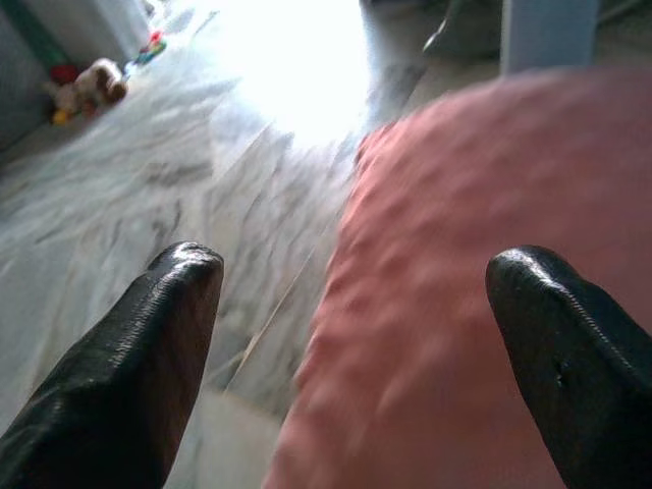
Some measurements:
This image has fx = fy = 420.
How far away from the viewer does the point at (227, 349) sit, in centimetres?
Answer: ~66.1 cm.
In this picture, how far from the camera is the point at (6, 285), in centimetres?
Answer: ~88.7 cm.
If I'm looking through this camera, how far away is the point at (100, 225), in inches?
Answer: ~37.1 in.
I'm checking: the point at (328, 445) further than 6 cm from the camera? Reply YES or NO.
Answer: YES.
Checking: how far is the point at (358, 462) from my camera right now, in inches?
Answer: ~4.6 in.
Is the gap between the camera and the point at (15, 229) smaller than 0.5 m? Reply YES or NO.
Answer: NO.
